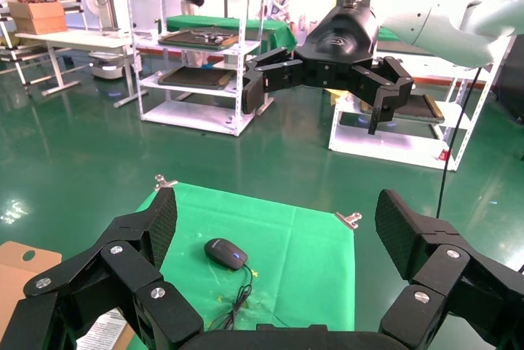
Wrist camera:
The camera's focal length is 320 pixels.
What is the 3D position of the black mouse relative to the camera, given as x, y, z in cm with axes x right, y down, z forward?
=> (-8.0, 16.2, 70.5)
